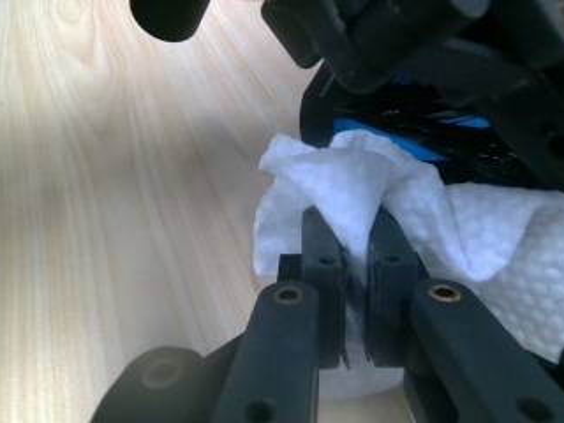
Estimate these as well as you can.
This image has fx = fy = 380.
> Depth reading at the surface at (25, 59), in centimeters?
25.6 cm from the camera.
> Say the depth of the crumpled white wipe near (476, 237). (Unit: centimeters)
Around 7.6 cm.
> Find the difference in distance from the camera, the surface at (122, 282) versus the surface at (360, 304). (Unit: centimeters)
by 5.4 cm
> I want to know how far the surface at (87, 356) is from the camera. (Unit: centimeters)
12.3 cm, roughly.
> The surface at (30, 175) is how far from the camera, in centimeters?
Close to 18.5 cm.
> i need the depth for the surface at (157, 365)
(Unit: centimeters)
The surface at (157, 365) sits about 5.8 cm away.
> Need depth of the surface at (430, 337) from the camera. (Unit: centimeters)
The camera is 5.7 cm from the surface at (430, 337).
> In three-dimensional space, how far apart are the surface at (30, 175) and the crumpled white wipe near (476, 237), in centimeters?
Close to 19.1 cm.
